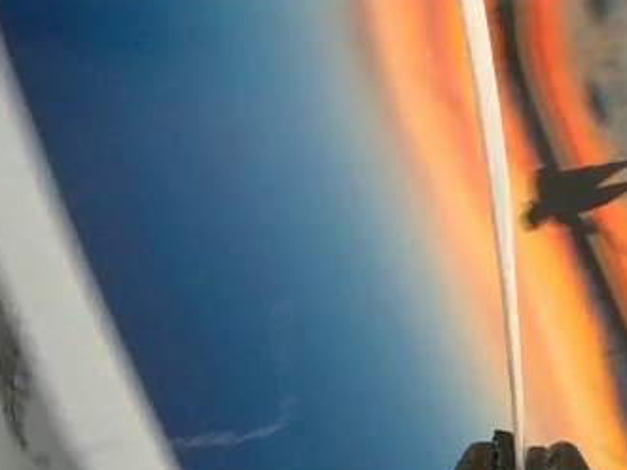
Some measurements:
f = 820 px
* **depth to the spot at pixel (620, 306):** 10.7 in.
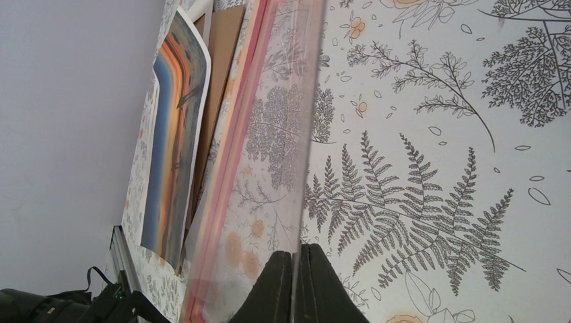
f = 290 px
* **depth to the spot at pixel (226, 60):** 16.0 in.
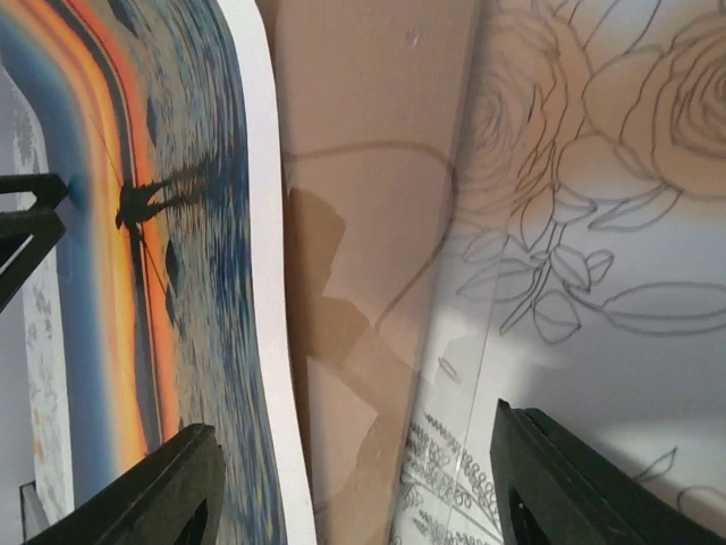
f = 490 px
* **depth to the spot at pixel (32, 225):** 9.9 in.
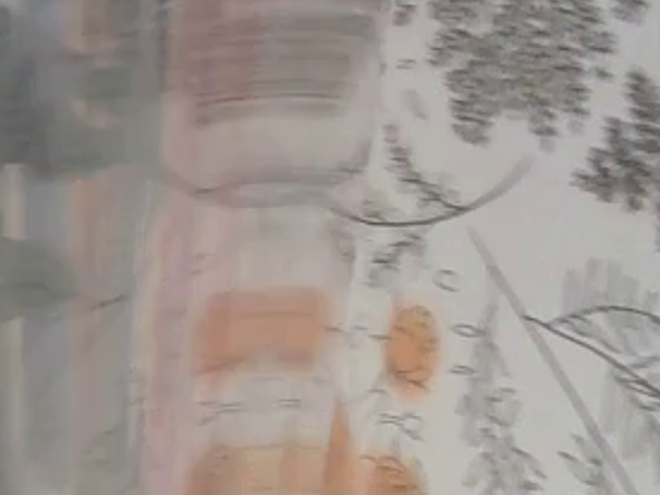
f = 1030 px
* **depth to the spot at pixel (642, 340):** 6.5 in.
